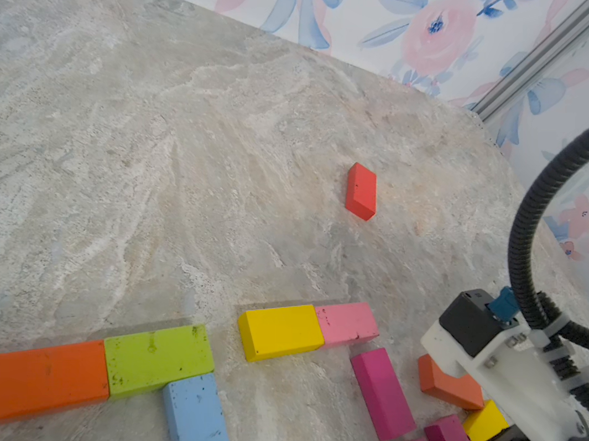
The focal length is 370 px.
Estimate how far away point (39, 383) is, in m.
0.177
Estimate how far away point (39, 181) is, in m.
0.240
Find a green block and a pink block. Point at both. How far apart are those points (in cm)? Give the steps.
Green block: at (157, 359), depth ≈ 20.8 cm
Pink block: at (347, 323), depth ≈ 28.9 cm
Difference in the image plane ≈ 12.3 cm
Depth difference = 28.9 - 20.8 = 8.1 cm
Straight-line distance = √(difference in the image plane² + depth difference²) = √(12.3² + 8.1²) = 14.7 cm
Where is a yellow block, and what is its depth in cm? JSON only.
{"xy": [280, 331], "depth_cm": 25.5}
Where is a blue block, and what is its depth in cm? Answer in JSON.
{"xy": [201, 440], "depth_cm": 19.9}
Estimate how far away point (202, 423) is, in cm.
20.3
